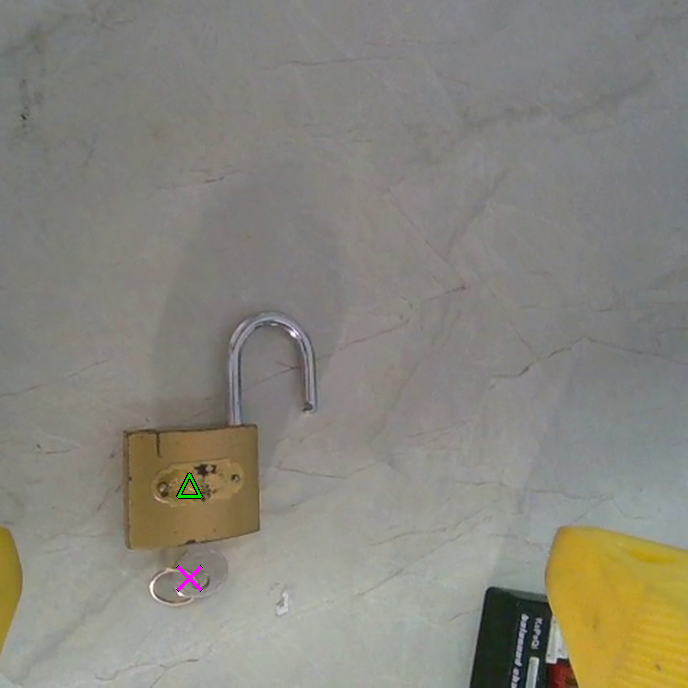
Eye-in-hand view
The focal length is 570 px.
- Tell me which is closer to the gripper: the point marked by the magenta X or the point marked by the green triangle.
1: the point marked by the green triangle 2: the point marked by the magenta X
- 1
